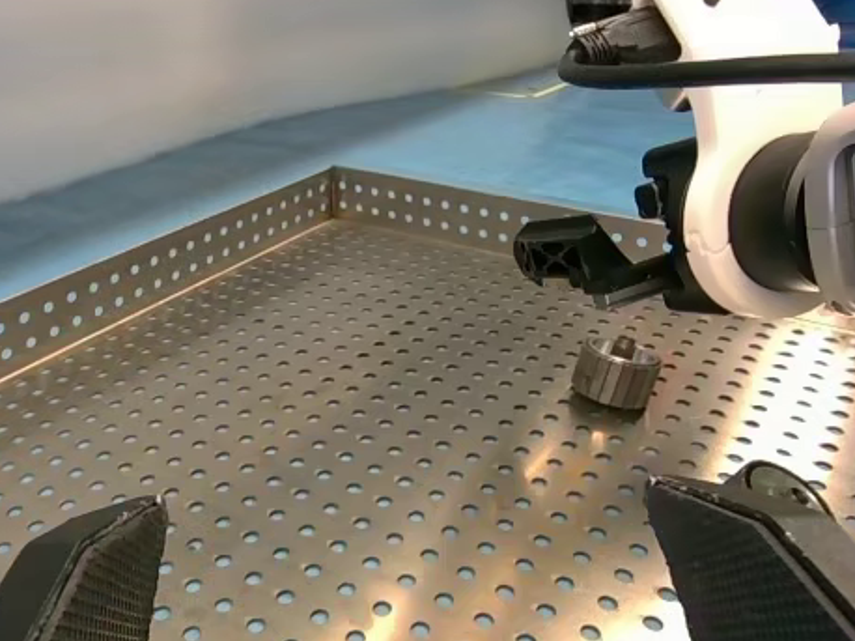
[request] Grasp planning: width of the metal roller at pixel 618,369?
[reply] ~3.4 cm
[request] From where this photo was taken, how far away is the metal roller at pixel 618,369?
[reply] ~32.0 cm
